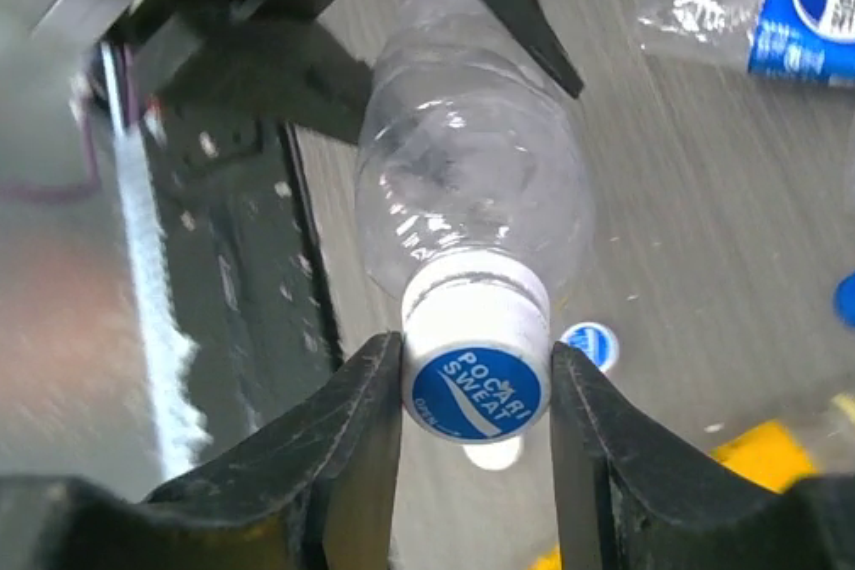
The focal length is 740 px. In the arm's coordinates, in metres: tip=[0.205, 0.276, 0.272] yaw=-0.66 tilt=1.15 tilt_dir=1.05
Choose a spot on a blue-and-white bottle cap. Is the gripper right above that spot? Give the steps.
Blue-and-white bottle cap: pixel (474, 299)
Where the gripper would land: (475, 354)
Offset right in the image ≈ 0.004 m
Offset up in the image ≈ 0.009 m
Image right, in the arm's axes = (cos(yaw), sin(yaw)) = (cos(-0.66), sin(-0.66)) = (0.790, -0.613)
Image up, in the arm's axes = (-sin(yaw), cos(yaw)) = (0.613, 0.790)
Move = offset right * image right + offset up * image up = 0.004 * (0.790, -0.613) + 0.009 * (0.613, 0.790) = (0.009, 0.005) m
Target = tip + move = (0.205, 0.276) + (0.009, 0.005) = (0.214, 0.281) m
Length of the move = sqrt(0.009^2 + 0.005^2) = 0.010 m
Lined up (within 0.02 m)? 0.010 < 0.02, so yes
